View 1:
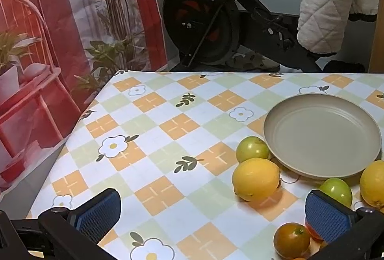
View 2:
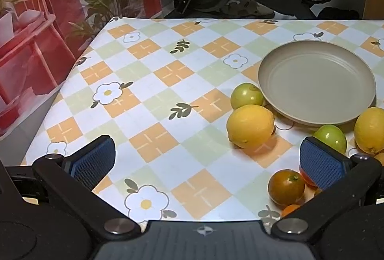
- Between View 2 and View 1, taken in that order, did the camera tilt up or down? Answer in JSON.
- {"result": "up"}
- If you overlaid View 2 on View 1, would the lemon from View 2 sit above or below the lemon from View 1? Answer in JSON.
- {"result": "above"}
